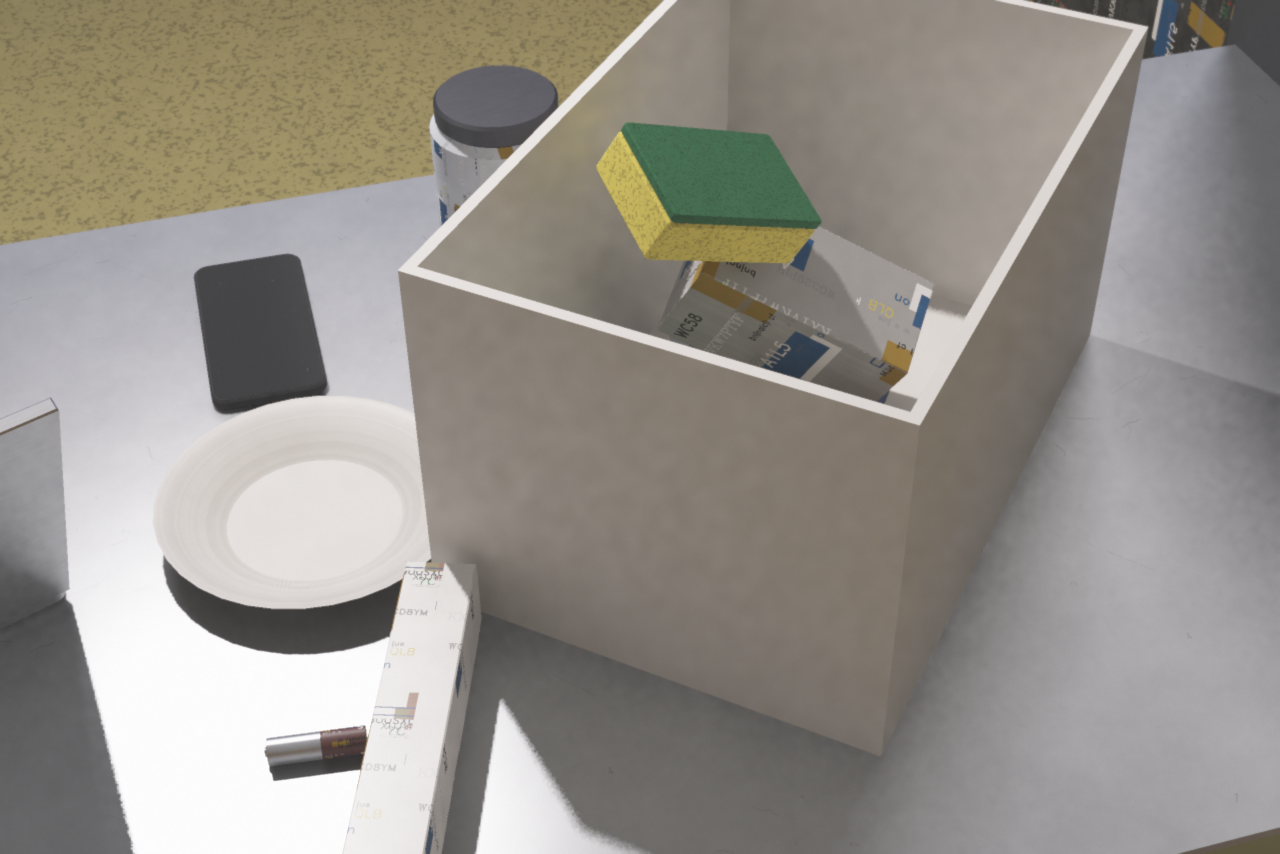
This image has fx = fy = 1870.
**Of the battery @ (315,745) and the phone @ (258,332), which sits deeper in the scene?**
the phone

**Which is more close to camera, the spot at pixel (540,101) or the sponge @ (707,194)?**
the sponge @ (707,194)

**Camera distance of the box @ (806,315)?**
roughly 101.3 centimetres

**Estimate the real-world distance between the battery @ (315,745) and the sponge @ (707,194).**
roughly 33.9 centimetres

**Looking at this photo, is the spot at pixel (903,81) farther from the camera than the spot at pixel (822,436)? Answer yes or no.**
yes

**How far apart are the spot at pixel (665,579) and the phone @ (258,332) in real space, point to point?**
roughly 39.0 centimetres

